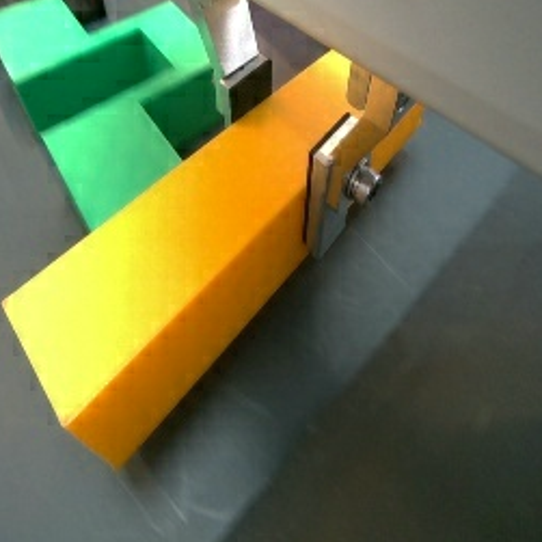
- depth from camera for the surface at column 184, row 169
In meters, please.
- About 0.118 meters.
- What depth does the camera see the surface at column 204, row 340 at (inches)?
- 4.4 inches.
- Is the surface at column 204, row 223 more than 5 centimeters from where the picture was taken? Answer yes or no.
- yes
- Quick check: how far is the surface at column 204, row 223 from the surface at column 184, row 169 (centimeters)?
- About 2.1 centimeters.
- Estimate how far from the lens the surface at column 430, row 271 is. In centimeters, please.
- Somewhere near 16.9 centimeters.
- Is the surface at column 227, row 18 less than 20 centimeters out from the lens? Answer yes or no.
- yes
